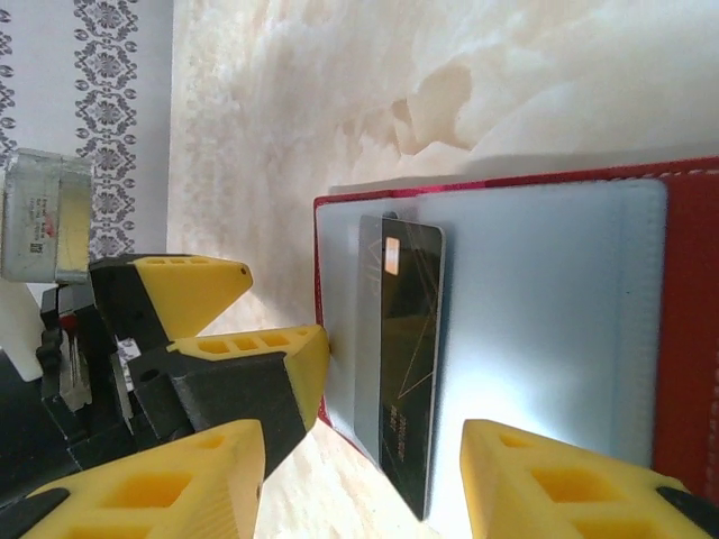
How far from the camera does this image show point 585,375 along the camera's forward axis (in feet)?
0.311

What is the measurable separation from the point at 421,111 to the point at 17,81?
0.598 meters

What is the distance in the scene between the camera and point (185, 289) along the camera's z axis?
0.814ft

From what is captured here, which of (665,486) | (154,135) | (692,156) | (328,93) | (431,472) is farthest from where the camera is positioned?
(154,135)

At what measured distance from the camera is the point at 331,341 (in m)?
0.191

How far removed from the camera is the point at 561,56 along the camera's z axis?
0.348ft

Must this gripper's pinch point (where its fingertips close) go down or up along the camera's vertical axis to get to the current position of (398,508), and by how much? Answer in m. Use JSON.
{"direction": "down", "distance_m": 0.052}

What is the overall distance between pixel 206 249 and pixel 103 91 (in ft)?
1.079

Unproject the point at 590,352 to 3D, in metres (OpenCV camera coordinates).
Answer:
(0.049, 0.017, 0.094)

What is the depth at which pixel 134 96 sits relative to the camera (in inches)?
23.12

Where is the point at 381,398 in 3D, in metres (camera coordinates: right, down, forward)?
(0.008, 0.044, 0.158)

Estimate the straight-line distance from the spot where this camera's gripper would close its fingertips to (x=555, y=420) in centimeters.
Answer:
4.5

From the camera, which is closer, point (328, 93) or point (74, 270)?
point (74, 270)

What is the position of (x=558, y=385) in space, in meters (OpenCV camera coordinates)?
(0.045, 0.025, 0.100)

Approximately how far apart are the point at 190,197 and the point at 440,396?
404mm

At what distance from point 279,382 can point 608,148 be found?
0.119 metres

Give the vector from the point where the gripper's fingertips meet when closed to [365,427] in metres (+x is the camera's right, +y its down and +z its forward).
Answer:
(0.002, 0.023, 0.076)

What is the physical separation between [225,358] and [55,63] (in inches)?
23.20

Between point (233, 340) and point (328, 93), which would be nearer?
point (233, 340)

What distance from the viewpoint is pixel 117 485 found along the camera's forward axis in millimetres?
67

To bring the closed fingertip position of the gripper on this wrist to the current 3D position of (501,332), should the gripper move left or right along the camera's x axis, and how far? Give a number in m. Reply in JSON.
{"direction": "right", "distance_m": 0.036}

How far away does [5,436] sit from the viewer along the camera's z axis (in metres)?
0.151

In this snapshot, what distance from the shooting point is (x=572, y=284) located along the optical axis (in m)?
0.096

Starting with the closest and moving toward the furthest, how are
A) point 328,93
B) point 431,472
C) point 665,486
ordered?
point 665,486 → point 431,472 → point 328,93

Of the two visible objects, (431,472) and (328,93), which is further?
(328,93)

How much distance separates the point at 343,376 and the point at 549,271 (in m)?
0.106

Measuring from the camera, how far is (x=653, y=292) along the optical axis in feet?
0.275
